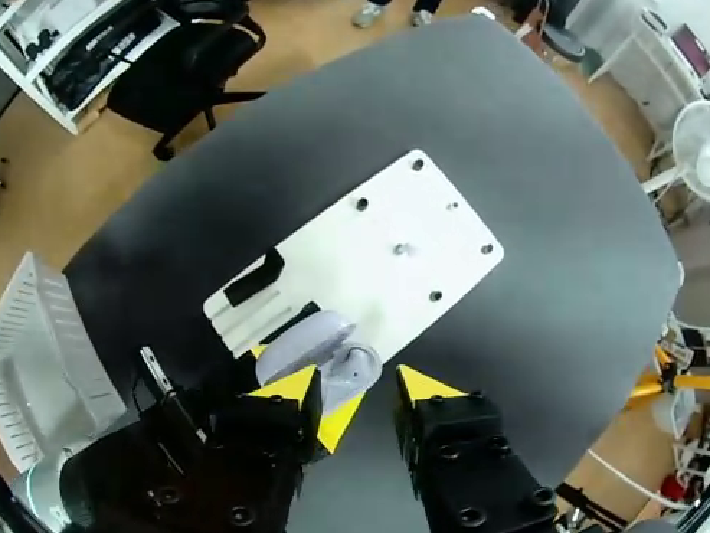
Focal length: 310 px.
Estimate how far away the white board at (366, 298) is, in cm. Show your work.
Real size ≈ 15.8 cm
Opposite edges: (310, 222), (402, 347)
Size in pixels = √((402 − 310)² + (347 − 222)²) = 155 px
Distance from the camera = focal length × real size / size in pixels = 310 × 15.8 / 155 = 31.6 cm
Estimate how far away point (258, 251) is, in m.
0.305
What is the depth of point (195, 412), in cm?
12.5
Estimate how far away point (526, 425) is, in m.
0.297
